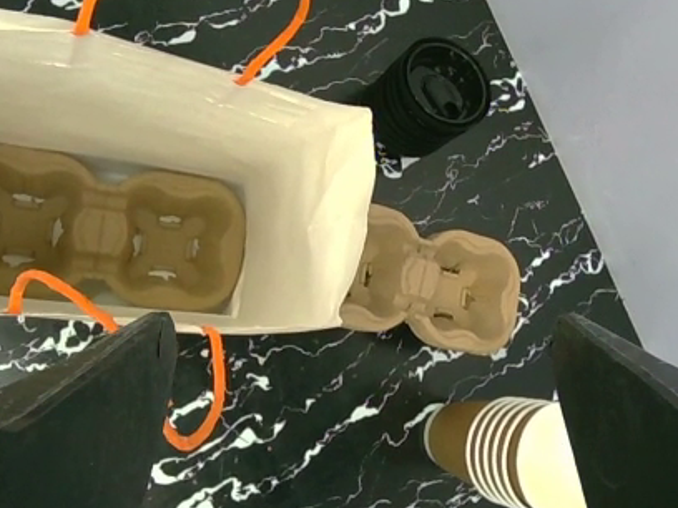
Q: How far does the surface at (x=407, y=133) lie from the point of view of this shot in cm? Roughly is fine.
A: 58
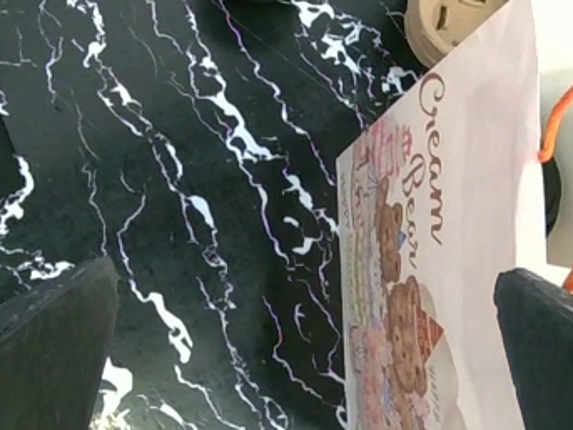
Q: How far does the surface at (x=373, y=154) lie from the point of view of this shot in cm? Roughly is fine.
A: 39
